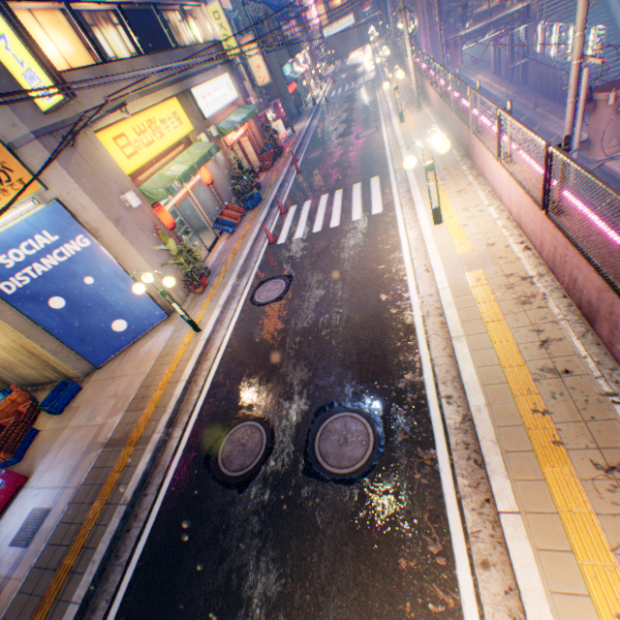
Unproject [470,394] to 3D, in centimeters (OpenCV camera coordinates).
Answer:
(249, 131, 481)

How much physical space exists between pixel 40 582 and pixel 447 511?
6980 millimetres

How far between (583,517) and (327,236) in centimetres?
914

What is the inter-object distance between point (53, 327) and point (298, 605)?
926 cm

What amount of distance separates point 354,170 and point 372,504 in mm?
13722

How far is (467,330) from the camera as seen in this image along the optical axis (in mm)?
5645

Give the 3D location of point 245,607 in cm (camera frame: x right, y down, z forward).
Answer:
(-87, 402, 418)

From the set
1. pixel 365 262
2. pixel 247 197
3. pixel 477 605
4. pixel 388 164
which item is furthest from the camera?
pixel 247 197

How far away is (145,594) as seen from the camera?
189 inches

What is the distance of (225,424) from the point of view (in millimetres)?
6590

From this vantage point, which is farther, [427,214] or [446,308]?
[427,214]

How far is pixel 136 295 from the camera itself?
9.76 metres

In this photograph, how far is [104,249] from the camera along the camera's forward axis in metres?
8.89

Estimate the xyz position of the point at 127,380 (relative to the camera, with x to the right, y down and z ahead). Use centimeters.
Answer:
(-525, 202, 891)

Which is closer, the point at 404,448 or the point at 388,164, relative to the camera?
the point at 404,448

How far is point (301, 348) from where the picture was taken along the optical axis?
24.1ft

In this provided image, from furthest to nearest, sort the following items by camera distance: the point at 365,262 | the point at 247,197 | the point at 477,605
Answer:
the point at 247,197, the point at 365,262, the point at 477,605

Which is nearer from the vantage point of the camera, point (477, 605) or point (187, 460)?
point (477, 605)

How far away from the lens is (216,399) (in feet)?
23.7

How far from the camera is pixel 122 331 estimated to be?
390 inches

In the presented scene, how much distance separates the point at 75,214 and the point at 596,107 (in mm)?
13750

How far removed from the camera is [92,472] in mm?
6832

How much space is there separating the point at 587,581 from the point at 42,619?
24.9 feet
